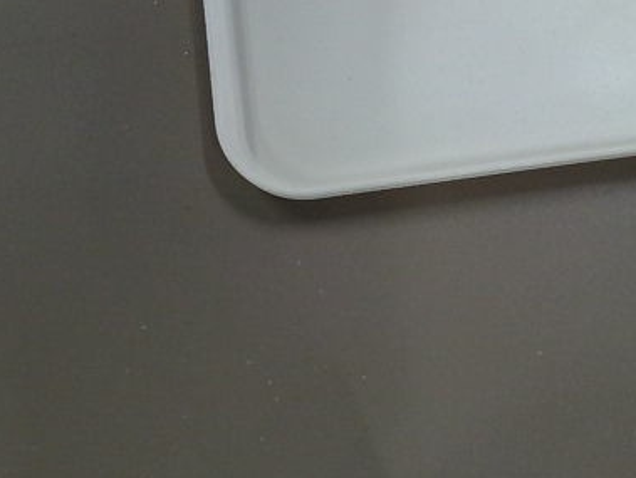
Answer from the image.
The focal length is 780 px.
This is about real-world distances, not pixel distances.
Point (517, 443) is how far from point (84, 438)?
~15.8cm
Point (489, 108) is how far from point (368, 265)?
~7.9cm
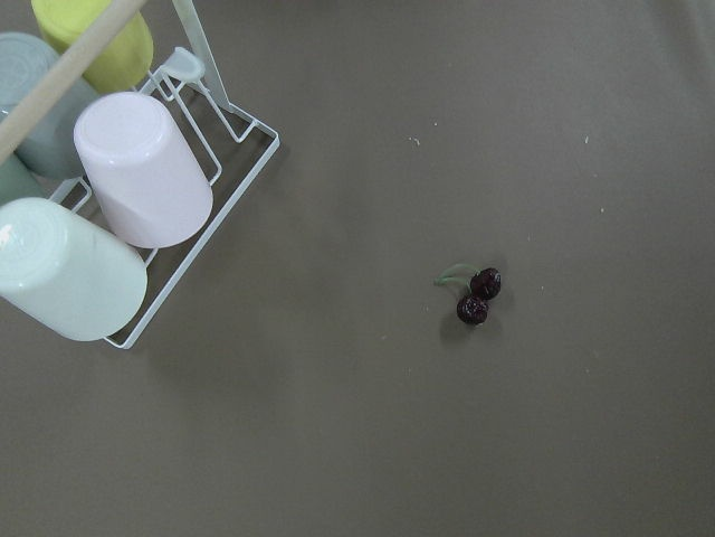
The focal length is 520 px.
Point (25, 86) is how far from point (606, 402)?
~47.8cm
Point (454, 246) is how far from point (221, 148)?
~22.6cm
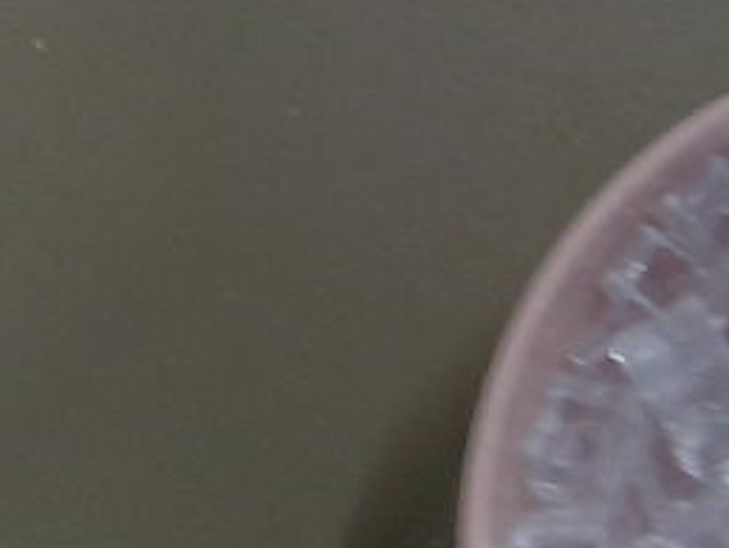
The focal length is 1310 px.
Point (515, 77) is how far from point (351, 201)?
~5.7cm
Point (1, 399) is how far from point (258, 371)?
~7.2cm
